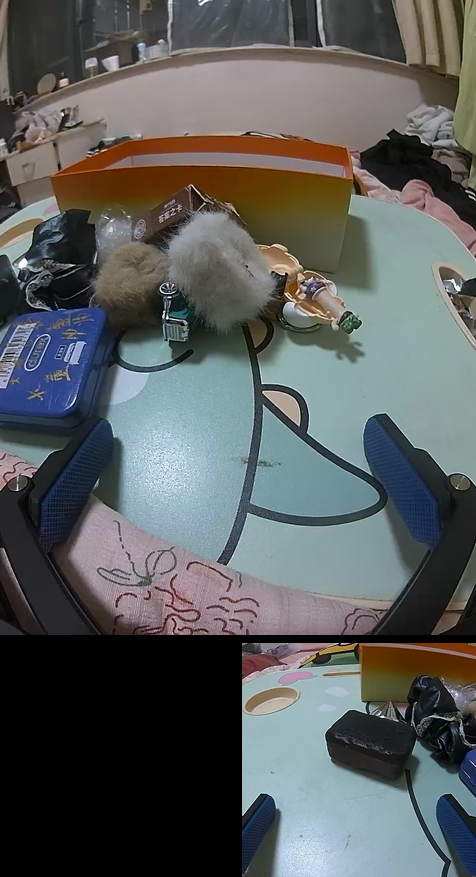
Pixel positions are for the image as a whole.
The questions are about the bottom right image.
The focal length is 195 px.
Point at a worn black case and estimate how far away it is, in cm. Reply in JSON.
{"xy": [371, 741], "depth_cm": 12.6}
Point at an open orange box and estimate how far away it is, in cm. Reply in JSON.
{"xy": [421, 669], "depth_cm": 17.9}
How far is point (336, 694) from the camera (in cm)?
22.1
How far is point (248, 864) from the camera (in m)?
0.068
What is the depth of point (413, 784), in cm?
12.4
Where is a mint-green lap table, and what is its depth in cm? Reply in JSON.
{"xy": [293, 787], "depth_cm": 12.1}
